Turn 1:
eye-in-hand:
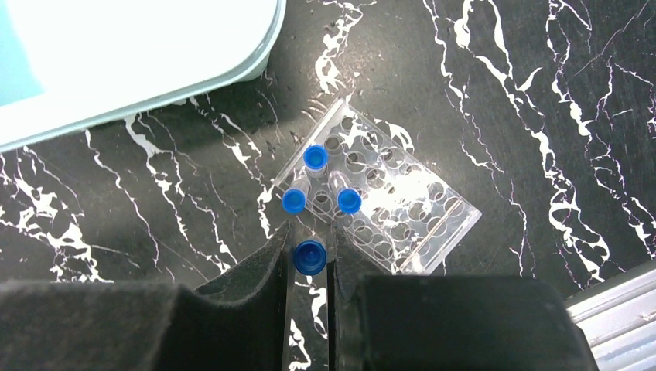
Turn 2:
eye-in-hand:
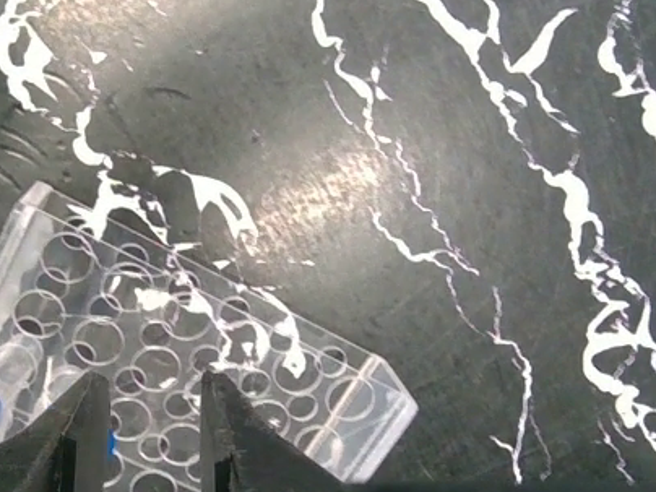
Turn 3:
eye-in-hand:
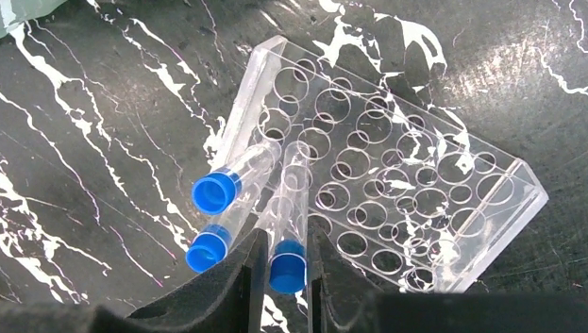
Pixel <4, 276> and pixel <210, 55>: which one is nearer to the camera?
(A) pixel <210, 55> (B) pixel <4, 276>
A
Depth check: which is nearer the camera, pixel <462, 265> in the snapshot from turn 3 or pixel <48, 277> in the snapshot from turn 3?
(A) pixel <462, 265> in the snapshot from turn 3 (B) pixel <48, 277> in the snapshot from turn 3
A
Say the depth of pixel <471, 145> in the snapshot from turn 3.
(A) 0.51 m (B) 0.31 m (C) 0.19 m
C
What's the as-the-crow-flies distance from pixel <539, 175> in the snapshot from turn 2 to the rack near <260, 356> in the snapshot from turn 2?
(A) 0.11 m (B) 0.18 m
A
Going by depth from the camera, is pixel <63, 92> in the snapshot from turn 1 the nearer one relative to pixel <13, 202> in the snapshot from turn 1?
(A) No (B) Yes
B
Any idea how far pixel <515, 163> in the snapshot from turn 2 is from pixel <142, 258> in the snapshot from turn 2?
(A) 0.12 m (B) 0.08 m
A
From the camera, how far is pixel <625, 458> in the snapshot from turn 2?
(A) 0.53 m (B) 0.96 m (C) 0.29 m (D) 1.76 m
C
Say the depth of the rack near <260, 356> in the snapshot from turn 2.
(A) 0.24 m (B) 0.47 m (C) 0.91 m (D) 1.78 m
A
